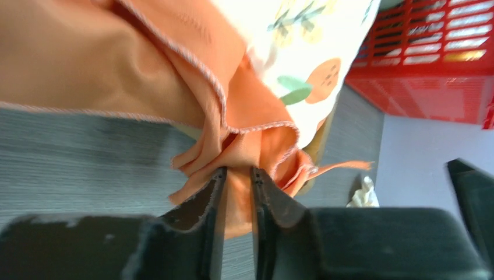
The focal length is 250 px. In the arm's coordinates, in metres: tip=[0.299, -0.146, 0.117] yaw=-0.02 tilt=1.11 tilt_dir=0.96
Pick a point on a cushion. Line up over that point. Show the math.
Cushion: pixel (303, 58)
Where the gripper would land: (153, 158)
Offset right in the image ≈ 0.027 m
Offset up in the image ≈ 0.067 m
Image right, in the arm's axes = (cos(yaw), sin(yaw)) = (cos(-0.02), sin(-0.02)) = (1.000, -0.020)
Image up, in the arm's axes = (-sin(yaw), cos(yaw)) = (0.020, 1.000)
Move = offset right * image right + offset up * image up = 0.027 * (1.000, -0.020) + 0.067 * (0.020, 1.000) = (0.028, 0.066) m
New position = tip + move = (0.299, -0.146) + (0.028, 0.066) = (0.327, -0.080) m
Distance to move = sqrt(0.028^2 + 0.066^2) = 0.072 m
Lined up before moving (within 0.02 m)? 0.072 >= 0.02, so no
